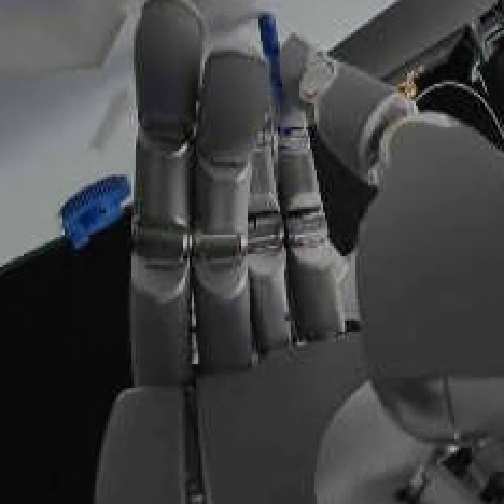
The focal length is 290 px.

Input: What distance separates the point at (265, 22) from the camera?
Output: approx. 110mm
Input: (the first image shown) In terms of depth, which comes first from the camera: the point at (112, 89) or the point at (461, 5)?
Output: the point at (112, 89)
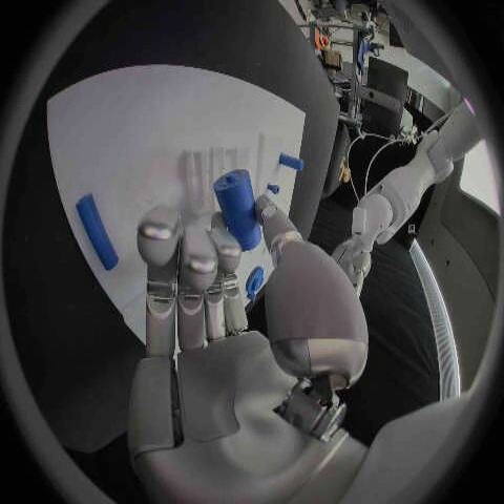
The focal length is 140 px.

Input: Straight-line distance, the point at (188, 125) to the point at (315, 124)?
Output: approx. 355mm
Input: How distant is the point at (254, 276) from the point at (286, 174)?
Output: approx. 189mm
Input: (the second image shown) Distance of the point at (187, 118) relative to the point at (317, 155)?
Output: approx. 432mm
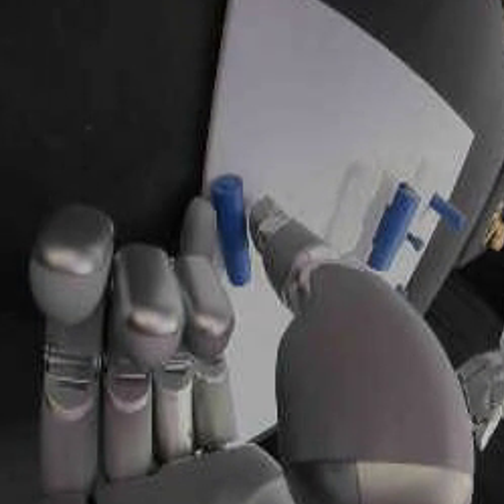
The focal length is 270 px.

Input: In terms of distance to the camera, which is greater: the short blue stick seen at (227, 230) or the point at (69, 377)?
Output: the short blue stick seen at (227, 230)
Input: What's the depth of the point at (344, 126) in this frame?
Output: approx. 157mm
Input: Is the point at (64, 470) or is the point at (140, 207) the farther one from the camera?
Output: the point at (140, 207)
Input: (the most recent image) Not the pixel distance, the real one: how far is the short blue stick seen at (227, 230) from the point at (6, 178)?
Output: approx. 99mm
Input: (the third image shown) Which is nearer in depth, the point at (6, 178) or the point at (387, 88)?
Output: the point at (6, 178)
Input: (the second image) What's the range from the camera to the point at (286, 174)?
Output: approx. 264mm
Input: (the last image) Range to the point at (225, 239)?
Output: approx. 135mm
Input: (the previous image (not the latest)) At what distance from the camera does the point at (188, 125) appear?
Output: approx. 101mm
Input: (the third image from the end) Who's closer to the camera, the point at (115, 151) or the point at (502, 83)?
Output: the point at (115, 151)
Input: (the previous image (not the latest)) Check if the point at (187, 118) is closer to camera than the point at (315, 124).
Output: yes
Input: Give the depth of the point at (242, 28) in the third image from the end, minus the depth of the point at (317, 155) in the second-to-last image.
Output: -268mm
